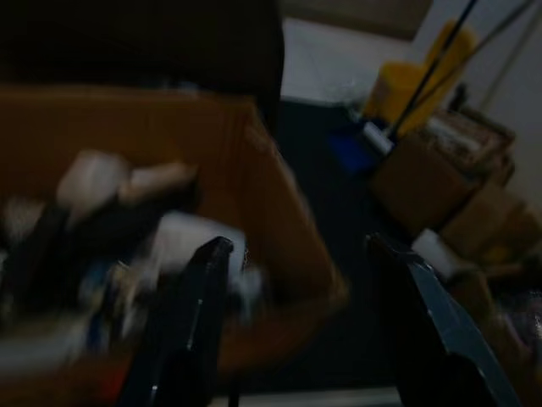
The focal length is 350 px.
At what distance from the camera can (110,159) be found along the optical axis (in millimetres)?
418

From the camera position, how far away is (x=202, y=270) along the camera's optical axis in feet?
0.280

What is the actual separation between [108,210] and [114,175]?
5.4 centimetres

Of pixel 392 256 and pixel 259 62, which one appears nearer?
pixel 392 256

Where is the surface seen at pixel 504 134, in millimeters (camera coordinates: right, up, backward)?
(685, 203, -1032)

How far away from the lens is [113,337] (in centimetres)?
29.7

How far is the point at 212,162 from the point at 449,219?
79.5 cm

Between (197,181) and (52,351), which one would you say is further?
(197,181)

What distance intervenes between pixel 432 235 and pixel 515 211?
219 millimetres

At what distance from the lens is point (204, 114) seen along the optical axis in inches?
17.41

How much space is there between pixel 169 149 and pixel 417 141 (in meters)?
0.820

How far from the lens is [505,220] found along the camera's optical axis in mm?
884

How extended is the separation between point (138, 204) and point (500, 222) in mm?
888

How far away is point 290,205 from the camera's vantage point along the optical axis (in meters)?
0.373

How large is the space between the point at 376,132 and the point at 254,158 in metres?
1.029

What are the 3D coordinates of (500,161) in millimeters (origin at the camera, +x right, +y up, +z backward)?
(658, 120, -1010)

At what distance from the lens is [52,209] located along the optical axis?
34.0 cm

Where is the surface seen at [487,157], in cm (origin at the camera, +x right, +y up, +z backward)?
(60.2, 12.8, -97.8)

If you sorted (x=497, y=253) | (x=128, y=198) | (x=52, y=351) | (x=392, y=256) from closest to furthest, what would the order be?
(x=392, y=256)
(x=52, y=351)
(x=128, y=198)
(x=497, y=253)

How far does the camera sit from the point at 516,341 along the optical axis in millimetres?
600

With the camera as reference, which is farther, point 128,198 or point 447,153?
point 447,153

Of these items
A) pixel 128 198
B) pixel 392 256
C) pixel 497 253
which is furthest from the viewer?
pixel 497 253

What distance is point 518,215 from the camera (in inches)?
34.87
